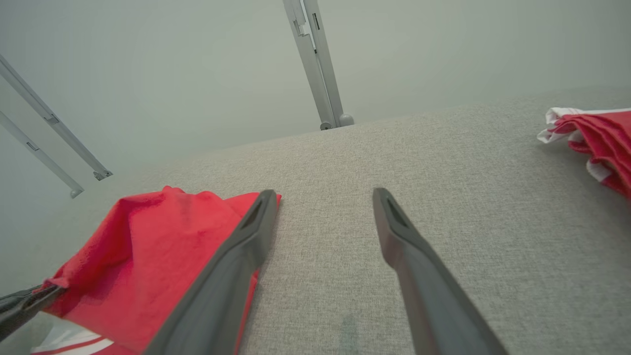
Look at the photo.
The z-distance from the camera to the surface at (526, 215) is 18.0 cm.
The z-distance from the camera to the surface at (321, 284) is 18.5 cm.
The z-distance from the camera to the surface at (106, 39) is 67.1 cm.
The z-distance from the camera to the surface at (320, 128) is 75.4 cm.
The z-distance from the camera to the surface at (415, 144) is 29.1 cm.
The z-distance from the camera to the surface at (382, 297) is 16.6 cm.
